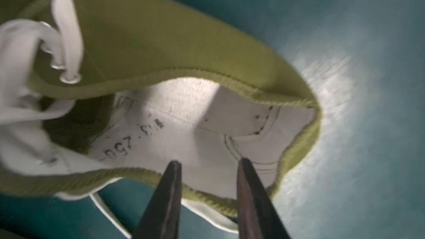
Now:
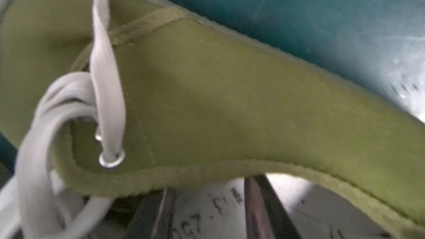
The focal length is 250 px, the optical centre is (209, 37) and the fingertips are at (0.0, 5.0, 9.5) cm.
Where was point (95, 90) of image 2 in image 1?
[58, 26]
